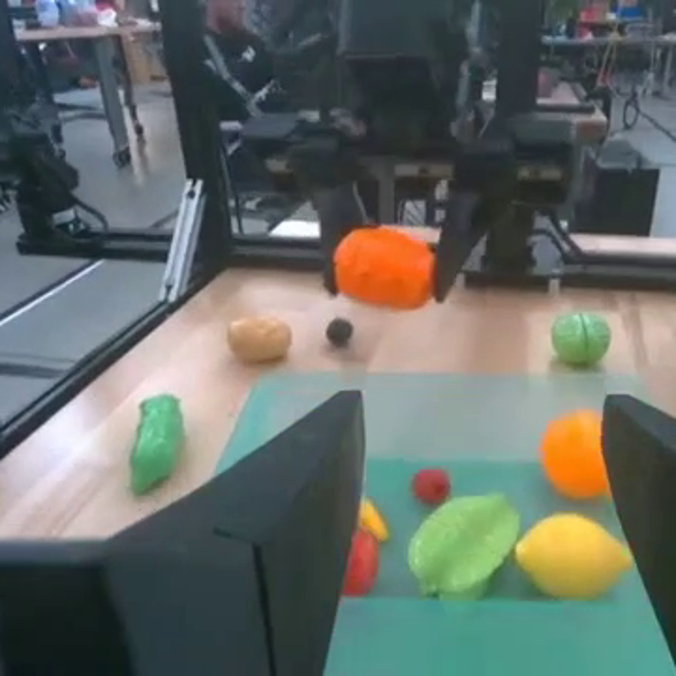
Q1. Depth of the orange round fruit near (571, 453) from the viewer in m? A rough figure will do. Just the number.
A1. 0.38

Q2. Depth of the small red berry near (429, 485) from the viewer in m? A rough figure will do. Just the number.
A2. 0.39

Q3. What's the left-right separation from the fingertips to the orange round fruit near (571, 453) in m? A rough figure will do. Just the number. Positive means right.
A3. 0.08

Q4. Before approaching the small red berry near (429, 485), how far must I move horizontally and vertically to be lined up in m? A rough figure will do. Just the number. Count right and up as positive.
A4. [-0.01, -0.17]

Q5. gripper cam: up or down to line up with the orange round fruit near (571, 453)?
A5. down

